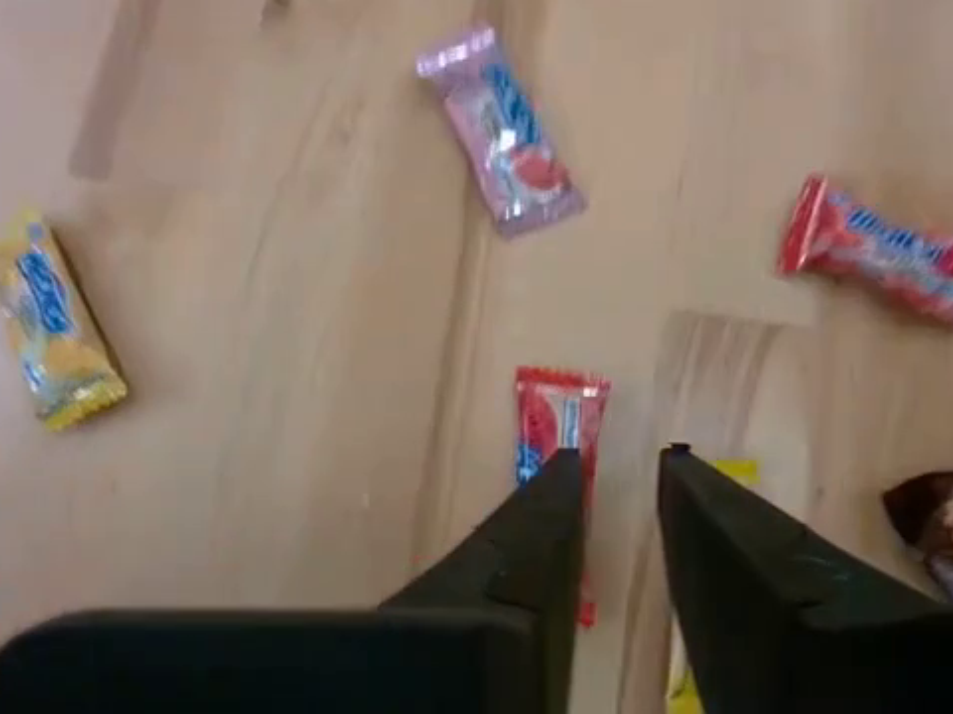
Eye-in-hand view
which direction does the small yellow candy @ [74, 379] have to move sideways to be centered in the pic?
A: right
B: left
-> A
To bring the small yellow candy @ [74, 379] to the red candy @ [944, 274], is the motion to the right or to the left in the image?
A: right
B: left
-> A
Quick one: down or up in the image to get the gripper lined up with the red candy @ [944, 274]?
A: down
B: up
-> B
